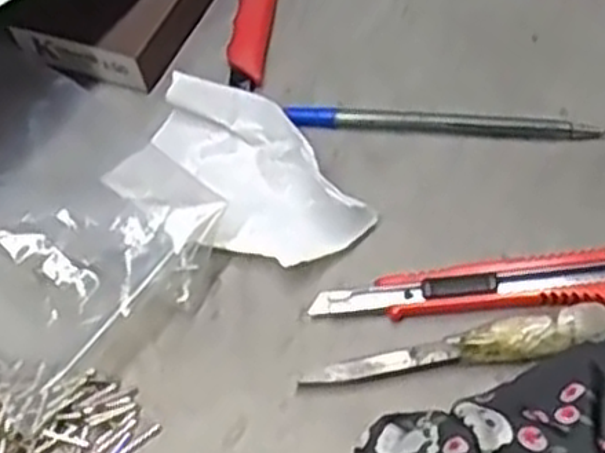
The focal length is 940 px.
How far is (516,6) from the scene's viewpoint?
44.3cm

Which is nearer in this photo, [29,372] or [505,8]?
[29,372]

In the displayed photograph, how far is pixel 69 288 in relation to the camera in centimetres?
37.7

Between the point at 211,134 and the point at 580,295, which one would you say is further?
the point at 211,134

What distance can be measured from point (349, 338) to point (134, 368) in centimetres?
8.3

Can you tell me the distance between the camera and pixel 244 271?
1.281 feet

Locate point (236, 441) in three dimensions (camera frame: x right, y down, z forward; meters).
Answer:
(-0.024, 0.079, 0.356)

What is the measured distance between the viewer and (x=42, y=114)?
1.390 ft

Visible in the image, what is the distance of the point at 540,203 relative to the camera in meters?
0.39

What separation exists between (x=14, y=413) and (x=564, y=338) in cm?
20.3

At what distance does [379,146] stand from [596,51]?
0.364 ft

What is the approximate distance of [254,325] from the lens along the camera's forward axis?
0.38 metres

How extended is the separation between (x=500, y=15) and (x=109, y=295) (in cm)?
22.1

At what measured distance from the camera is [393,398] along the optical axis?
0.35 meters

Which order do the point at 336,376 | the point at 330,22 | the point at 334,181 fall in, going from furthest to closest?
the point at 330,22 → the point at 334,181 → the point at 336,376

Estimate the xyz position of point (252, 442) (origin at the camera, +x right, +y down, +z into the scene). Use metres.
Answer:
(-0.018, 0.079, 0.354)

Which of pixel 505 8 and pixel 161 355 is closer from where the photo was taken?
pixel 161 355

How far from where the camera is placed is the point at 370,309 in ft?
1.22

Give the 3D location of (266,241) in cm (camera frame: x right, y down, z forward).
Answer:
(-1.4, 0.6, 38.6)

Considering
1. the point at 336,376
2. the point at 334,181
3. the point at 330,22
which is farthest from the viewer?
the point at 330,22

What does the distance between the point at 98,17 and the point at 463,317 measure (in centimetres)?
21.3

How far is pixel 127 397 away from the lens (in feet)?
1.21

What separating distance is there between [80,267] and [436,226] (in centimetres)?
14.1
